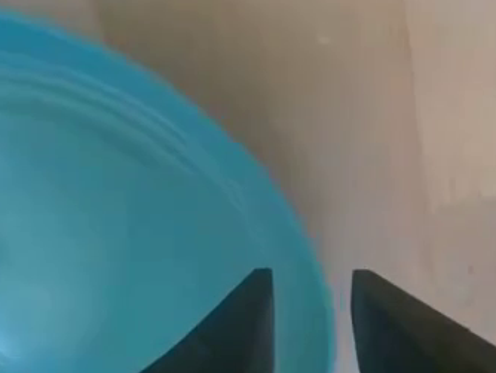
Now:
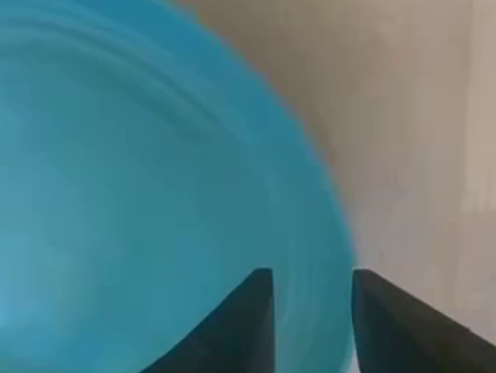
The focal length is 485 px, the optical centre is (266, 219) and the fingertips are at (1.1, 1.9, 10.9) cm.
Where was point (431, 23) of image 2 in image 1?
[367, 29]
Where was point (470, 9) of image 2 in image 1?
[403, 13]
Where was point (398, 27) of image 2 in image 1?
[335, 36]
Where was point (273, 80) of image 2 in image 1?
[225, 103]
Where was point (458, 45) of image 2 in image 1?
[397, 49]
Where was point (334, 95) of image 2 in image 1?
[286, 110]
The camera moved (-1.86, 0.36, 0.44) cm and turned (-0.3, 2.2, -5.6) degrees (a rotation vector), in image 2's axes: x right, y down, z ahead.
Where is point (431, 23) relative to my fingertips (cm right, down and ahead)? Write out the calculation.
Match in image 1: (367, 29)
Lens distortion: small
With the camera's turn undone = (367, 29) rotated by (0.3, -2.2, 5.6) degrees = (366, 37)
Shift in x = 366 - 431 = -65 px
Pixels from centre = 366 - 266 = 100 px
Depth = (focal length · move right - pixels from centre · move ahead) / shift = (485 · (-1.86) - 100 · 0.44) / (-65) = (-902.1 - 44) / (-65) = -946.1 / (-65) = 14.6 cm
Right of the camera = (x - centre x) · depth / focal length = (431 - 266) · 14.6 / 485 = 5.0 cm
Down from the camera = (y - centre y) · depth / focal length = (23 - 219) · 14.6 / 485 = -5.9 cm
From the fingertips = (right, down, depth) - fingertips = (5.0, -5.9, 14.6) - (1.1, 1.9, 10.9) = (3.9, -7.8, 3.7) cm
Between the fingers? no
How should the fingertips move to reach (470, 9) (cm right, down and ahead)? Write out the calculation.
Match in image 1: (403, 13)
Lens distortion: small
With the camera's turn undone = (403, 13) rotated by (0.3, -2.2, 5.6) degrees = (403, 26)
Shift in x = 403 - 470 = -67 px
Pixels from centre = 403 - 266 = 137 px
Depth = (focal length · move right - pixels from centre · move ahead) / shift = (485 · (-1.86) - 137 · 0.44) / (-67) = (-902.1 - 60.28) / (-67) = -962.38 / (-67) = 14.4 cm
Right of the camera = (x - centre x) · depth / focal length = (470 - 266) · 14.4 / 485 = 6.1 cm
Down from the camera = (y - centre y) · depth / focal length = (9 - 219) · 14.4 / 485 = -6.2 cm
From the fingertips = (right, down, depth) - fingertips = (6.1, -6.2, 14.4) - (1.1, 1.9, 10.9) = (5.0, -8.1, 3.5) cm
Between the fingers? no
